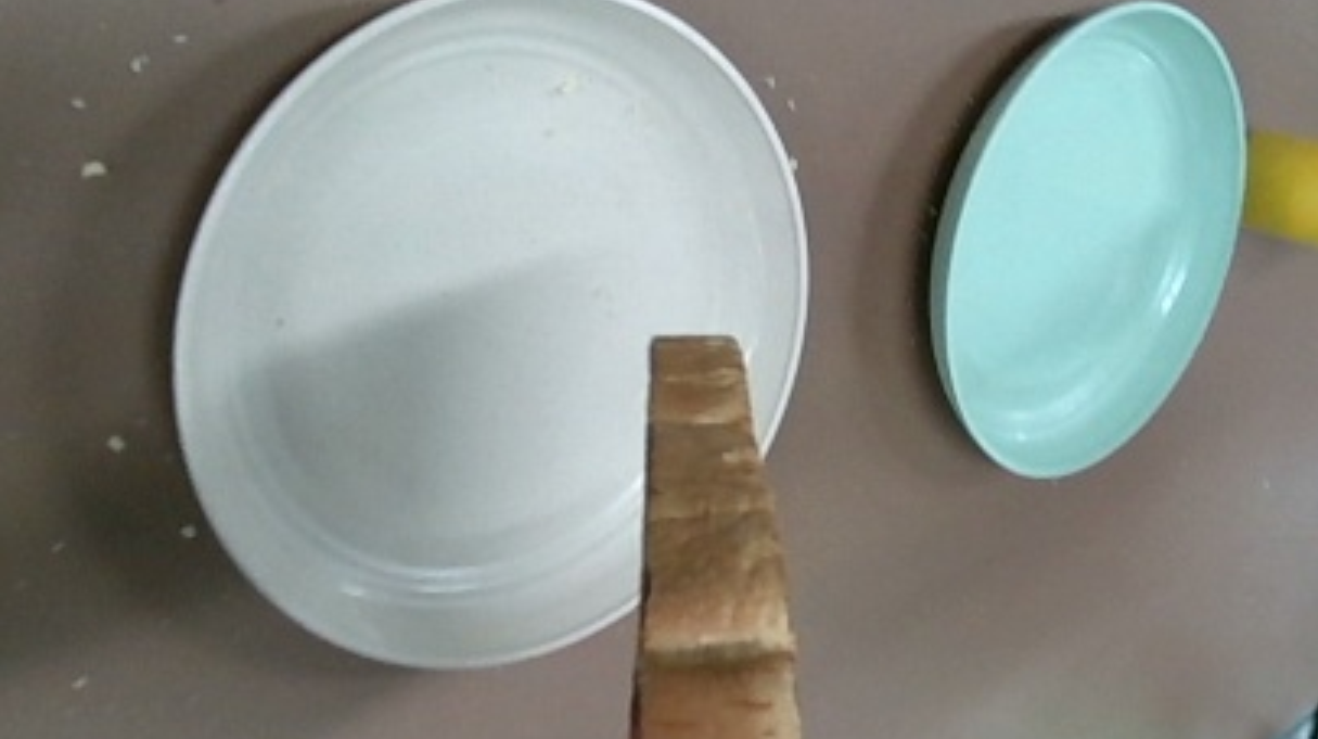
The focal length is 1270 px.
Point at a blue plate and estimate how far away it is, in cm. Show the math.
Pixel: (1095, 193)
Edge pixels: (1028, 473), (1145, 5)
Size in the image = √((1145 - 1028)² + (473 - 5)²) = 482 px
Real size ≈ 20.0 cm
Distance = focal length · real size / size in the image = 1270 · 20.0 / 482 = 52.7 cm
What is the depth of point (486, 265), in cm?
36.9
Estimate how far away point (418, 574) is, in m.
0.384
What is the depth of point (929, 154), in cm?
48.5
